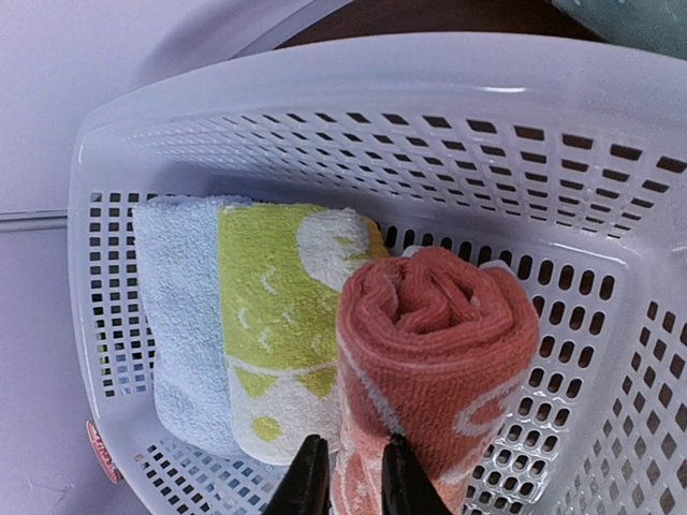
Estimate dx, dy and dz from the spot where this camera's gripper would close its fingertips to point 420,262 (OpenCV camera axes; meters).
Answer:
(0.022, -0.052, 0.025)

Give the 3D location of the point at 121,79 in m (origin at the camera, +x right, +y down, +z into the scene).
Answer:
(-0.197, -0.153, 0.249)

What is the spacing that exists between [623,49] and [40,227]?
0.797 m

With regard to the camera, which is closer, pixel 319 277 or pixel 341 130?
pixel 341 130

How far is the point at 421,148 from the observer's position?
0.095 meters

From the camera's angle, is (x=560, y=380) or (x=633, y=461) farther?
(x=560, y=380)

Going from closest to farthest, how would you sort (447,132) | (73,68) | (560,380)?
(447,132), (560,380), (73,68)

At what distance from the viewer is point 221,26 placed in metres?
0.221

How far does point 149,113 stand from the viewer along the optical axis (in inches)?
4.87

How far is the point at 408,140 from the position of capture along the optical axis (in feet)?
0.299

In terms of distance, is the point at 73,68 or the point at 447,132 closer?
the point at 447,132

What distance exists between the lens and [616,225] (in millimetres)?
98

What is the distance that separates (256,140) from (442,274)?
84 mm

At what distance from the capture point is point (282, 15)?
0.221 metres

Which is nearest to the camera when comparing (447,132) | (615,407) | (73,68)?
(447,132)

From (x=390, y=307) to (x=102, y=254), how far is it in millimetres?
216

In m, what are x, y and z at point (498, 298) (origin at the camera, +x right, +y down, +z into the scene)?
(0.044, 0.013, 0.100)

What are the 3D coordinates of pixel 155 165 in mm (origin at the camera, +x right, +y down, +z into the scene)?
(-129, -60, 214)

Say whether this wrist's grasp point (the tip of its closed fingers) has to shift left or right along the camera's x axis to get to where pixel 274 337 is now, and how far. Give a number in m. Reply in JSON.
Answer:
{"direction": "left", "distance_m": 0.034}

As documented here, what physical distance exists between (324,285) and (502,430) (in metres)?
0.115

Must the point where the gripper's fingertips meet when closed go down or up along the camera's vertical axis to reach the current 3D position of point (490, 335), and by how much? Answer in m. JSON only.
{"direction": "up", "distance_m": 0.033}

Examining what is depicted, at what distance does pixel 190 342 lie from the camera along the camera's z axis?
194 mm

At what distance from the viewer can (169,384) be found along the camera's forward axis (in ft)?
0.733

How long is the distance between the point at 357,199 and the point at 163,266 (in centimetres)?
11.8

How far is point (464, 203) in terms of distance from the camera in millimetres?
140

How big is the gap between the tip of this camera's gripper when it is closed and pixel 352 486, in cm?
2.0

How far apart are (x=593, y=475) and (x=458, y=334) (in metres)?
0.103
